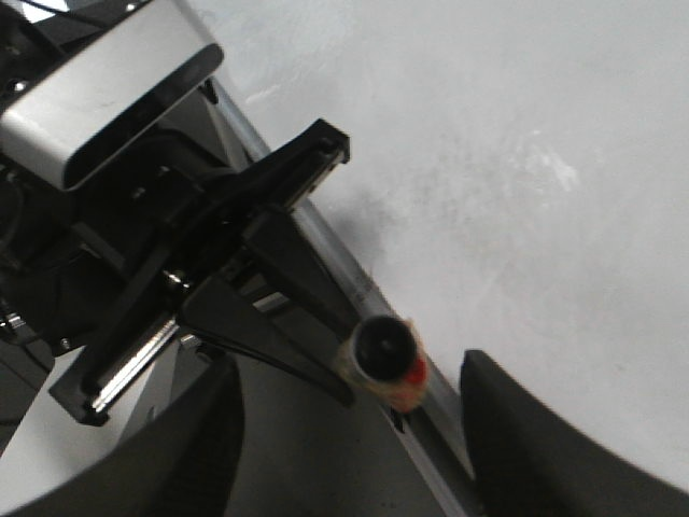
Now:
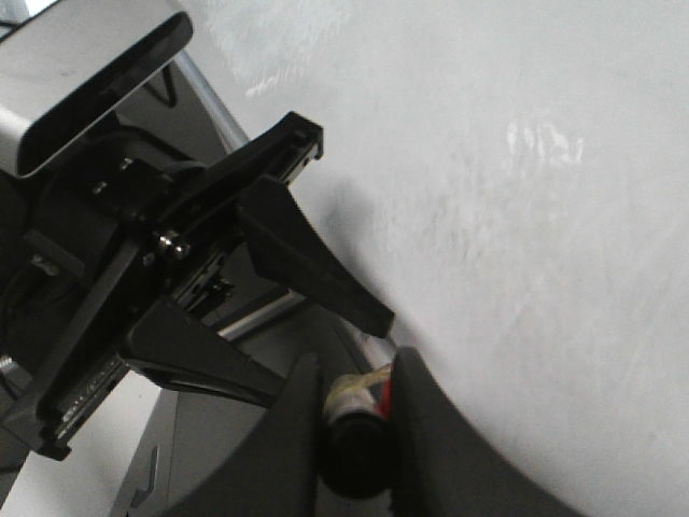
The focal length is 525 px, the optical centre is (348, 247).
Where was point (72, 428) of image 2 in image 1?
moved
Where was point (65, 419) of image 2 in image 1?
moved
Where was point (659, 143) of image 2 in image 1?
[630, 114]
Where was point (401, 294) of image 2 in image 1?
[395, 258]
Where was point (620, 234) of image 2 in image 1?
[595, 194]
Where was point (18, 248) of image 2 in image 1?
moved
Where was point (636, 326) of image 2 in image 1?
[606, 275]
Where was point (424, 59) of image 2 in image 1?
[424, 42]
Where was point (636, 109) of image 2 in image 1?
[612, 84]
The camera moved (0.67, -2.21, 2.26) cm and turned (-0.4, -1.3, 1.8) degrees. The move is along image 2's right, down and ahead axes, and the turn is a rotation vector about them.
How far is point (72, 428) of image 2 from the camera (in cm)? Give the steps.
Match in image 1: it moved, so can't triangulate
Depth ≈ 18.0 cm
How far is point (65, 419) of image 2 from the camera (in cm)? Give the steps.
Match in image 1: it moved, so can't triangulate
Depth ≈ 17.6 cm
